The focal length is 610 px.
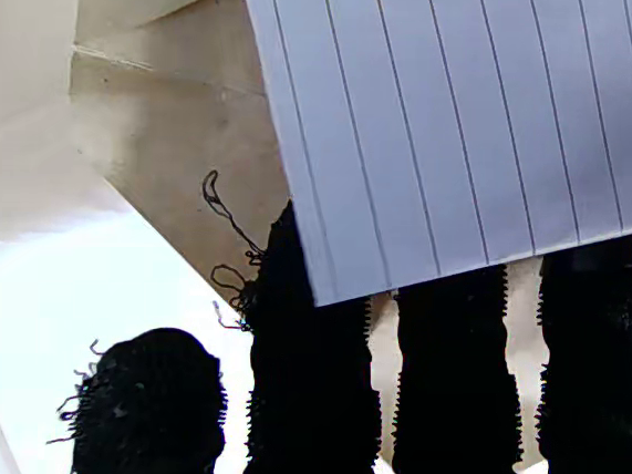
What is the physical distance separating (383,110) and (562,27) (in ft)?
0.104

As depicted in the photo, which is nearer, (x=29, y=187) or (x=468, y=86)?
(x=468, y=86)

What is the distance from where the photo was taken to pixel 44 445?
0.514 metres

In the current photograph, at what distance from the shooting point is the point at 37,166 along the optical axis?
0.492m

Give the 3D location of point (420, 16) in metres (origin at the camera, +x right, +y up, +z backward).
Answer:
(0.016, 0.034, -0.093)

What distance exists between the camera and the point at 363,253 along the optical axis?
0.321 feet

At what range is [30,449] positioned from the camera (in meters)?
0.513

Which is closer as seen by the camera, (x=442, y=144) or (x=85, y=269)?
(x=442, y=144)

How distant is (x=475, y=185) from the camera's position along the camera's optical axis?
0.316 ft

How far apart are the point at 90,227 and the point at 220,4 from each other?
16.85 inches

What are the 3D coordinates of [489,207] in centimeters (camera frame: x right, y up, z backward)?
(2.9, 0.5, -9.6)

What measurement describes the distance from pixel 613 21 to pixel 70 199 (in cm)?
46.4

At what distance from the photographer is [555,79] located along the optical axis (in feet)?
0.304

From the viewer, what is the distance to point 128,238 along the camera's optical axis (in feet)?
1.672

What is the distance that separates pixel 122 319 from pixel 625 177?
47.2 centimetres

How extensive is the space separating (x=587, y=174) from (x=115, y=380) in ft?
0.259

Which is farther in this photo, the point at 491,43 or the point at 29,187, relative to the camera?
the point at 29,187

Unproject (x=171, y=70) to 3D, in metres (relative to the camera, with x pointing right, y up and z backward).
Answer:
(-0.023, 0.028, -0.109)

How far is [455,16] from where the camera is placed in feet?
0.304

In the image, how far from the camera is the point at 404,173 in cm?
9.7

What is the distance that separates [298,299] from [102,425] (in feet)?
0.108
